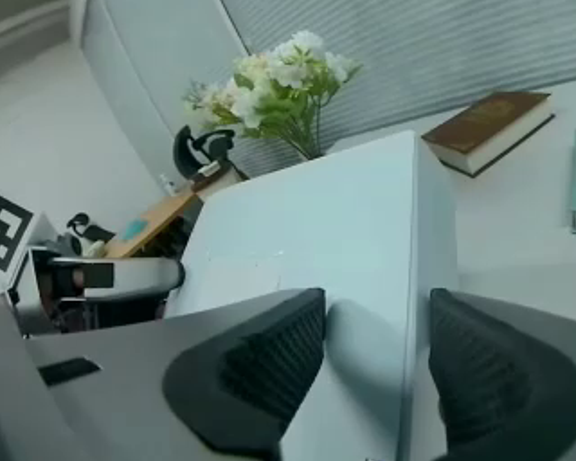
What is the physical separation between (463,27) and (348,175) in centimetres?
65.8

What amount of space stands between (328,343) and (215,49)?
49.32 inches

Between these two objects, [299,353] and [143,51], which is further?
[143,51]

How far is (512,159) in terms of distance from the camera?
325 mm

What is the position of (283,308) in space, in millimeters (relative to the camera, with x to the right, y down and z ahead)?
(-2, 29, 105)

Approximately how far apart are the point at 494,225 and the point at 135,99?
235.1 cm

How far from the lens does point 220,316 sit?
97 mm

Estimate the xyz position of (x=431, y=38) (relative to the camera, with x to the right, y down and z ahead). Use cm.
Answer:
(34.6, -48.3, 50.9)

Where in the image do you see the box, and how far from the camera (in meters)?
(319,235), 0.145 meters

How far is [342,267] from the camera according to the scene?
0.129 m

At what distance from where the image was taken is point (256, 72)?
0.317 m

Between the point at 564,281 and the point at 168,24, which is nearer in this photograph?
the point at 564,281

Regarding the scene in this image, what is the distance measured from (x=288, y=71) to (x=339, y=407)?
0.282m

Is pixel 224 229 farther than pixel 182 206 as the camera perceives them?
No

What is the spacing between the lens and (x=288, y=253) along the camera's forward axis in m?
0.155

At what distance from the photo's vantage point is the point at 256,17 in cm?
79.4

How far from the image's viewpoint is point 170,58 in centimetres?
128.4

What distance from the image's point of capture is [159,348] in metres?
0.076
